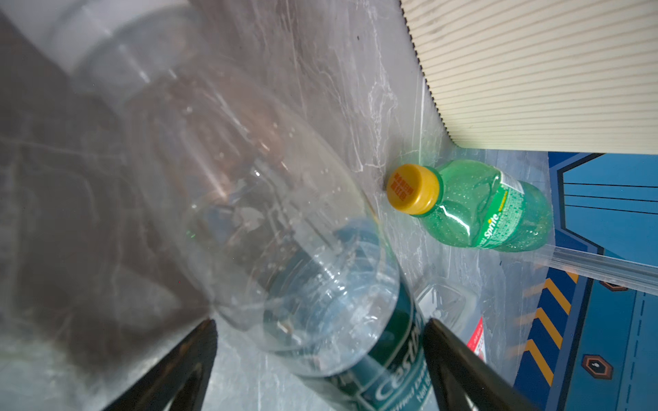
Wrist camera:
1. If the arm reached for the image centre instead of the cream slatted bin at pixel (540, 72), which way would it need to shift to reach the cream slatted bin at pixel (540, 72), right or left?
right
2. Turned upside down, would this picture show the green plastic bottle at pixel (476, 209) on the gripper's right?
no
